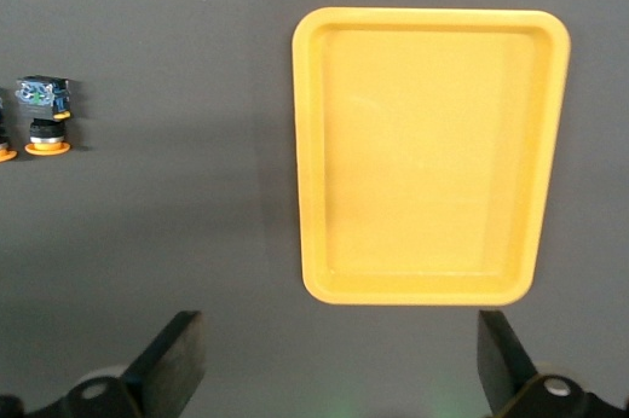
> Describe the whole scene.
An empty yellow tray lies on a plain grey surface. Near the left edge are small dark objects with orange round bases, one of them cut off by the frame. Two dark gripper fingers reach in from the bottom corners.
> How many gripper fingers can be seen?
Two gripper fingers can be seen.
> Would you say the yellow tray at 431,156 is wider than 20 centimetres?
yes
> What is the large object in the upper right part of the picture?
It is a yellow rectangular tray with rounded corners.
